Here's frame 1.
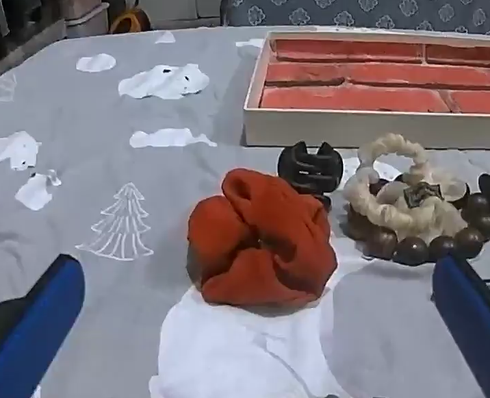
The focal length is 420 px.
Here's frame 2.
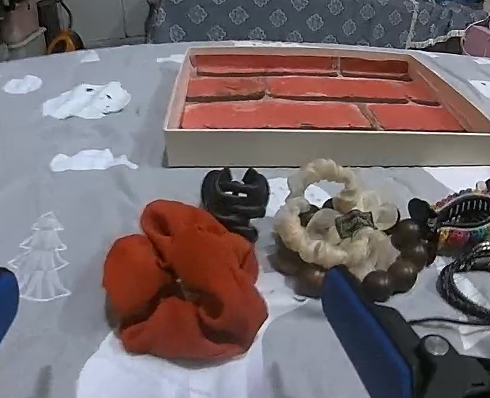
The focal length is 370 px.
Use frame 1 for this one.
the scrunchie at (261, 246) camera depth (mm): 218
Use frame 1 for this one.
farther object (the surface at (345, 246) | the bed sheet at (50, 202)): bed sheet at (50, 202)
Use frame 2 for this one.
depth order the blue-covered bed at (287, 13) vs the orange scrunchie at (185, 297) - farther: blue-covered bed
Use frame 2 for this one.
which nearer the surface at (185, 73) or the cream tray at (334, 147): cream tray at (334, 147)
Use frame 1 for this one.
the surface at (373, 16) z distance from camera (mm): 1508
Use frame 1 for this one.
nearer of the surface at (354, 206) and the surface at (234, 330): surface at (234, 330)
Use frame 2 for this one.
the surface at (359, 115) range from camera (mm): 382
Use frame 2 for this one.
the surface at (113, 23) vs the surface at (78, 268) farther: surface at (113, 23)
